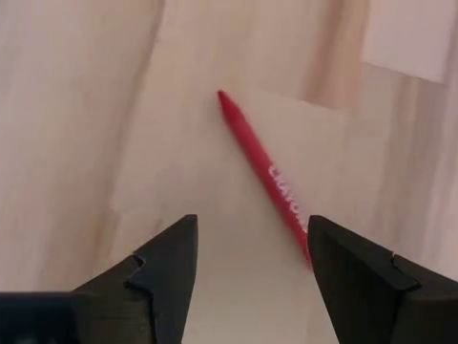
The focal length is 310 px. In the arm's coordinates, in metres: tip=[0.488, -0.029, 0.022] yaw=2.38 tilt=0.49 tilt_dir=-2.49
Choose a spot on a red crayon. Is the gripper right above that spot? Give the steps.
Red crayon: at (265, 174)
Where the gripper would land: (247, 223)
Gap right in the picture ~ 0.007 m
Gap up in the picture ~ 0.020 m
Picture right, in the arm's axes = (cos(yaw), sin(yaw)) = (cos(2.38), sin(2.38)) = (-0.724, 0.690)
Picture up, in the arm's axes = (-sin(yaw), cos(yaw)) = (-0.690, -0.724)
Move = gap right * picture right + gap up * picture up = 0.007 * (-0.724, 0.690) + 0.020 * (-0.690, -0.724) = (-0.019, -0.010) m
Target = tip + move = (0.488, -0.029) + (-0.019, -0.010) = (0.469, -0.039) m
Distance to move = sqrt((-0.019)**2 + (-0.010)**2) = 0.021 m
Lined up (within 0.02 m)? 0.021 >= 0.02, so no
